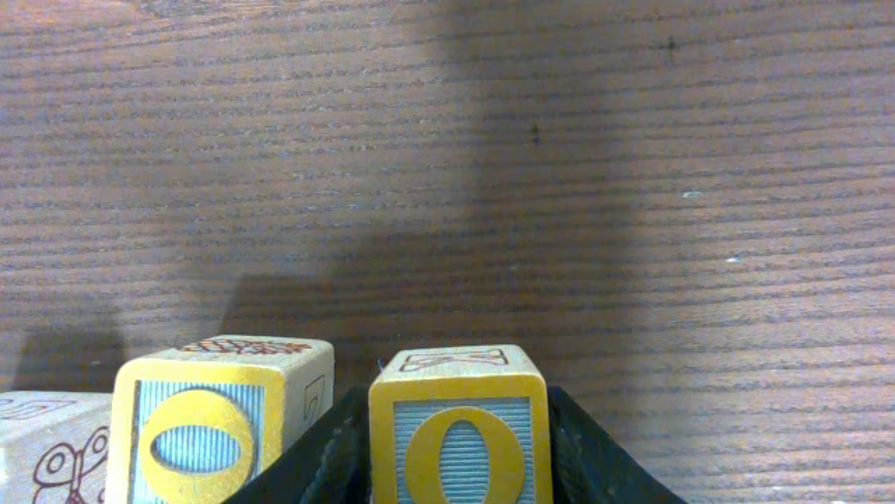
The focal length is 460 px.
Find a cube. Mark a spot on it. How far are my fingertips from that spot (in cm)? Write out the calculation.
Where the fingertips would meet: pixel (446, 413), depth ≈ 9.5 cm
Cube: pixel (457, 398), depth ≈ 7.5 cm
Ahead = object depth - fingertip depth = 7.5 - 9.5 = -2.0 cm
Right of the fingertips ≈ 0.2 cm
Down from the fingertips ≈ -1.0 cm
Straight-line distance = √(ahead² + right² + down²) = √((-2.0)² + 0.2² + (-1.0)²) = 2.2 cm
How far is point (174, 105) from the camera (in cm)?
10.9
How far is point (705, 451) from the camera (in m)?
0.102
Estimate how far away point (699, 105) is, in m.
0.106
